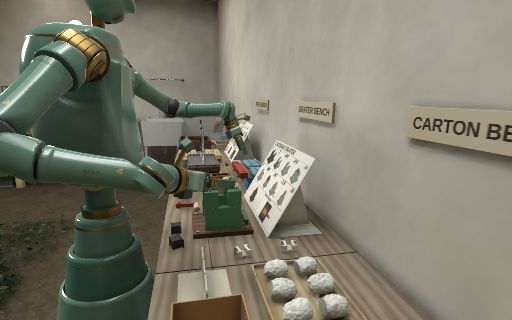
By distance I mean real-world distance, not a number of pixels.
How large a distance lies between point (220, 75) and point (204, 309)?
410.8 cm

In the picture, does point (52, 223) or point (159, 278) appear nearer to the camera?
point (159, 278)

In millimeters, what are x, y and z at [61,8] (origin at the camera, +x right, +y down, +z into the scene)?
(-2635, -2052, 3982)

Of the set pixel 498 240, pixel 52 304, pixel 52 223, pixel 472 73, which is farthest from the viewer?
pixel 52 223

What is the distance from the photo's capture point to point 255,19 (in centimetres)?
212.2

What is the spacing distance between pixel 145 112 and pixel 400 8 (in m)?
4.322

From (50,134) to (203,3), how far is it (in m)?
4.205

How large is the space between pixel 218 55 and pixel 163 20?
914mm

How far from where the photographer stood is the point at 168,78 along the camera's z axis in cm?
447.0

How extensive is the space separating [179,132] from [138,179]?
3.646m

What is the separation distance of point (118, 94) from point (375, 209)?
0.813 metres

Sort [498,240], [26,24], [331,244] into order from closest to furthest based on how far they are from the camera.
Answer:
[498,240], [331,244], [26,24]

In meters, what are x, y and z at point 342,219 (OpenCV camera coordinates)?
(0.292, 0.201, 0.991)

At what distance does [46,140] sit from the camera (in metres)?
0.832

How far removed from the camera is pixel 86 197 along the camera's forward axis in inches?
39.70

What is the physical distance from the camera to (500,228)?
488 millimetres

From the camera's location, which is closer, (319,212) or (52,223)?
(319,212)

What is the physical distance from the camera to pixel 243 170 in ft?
5.483

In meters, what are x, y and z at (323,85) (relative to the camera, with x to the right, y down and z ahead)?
(0.253, -0.279, 1.102)

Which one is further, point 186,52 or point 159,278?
point 186,52

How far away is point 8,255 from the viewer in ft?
7.306

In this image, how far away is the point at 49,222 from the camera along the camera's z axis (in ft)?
9.106

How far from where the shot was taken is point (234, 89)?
312.1 cm
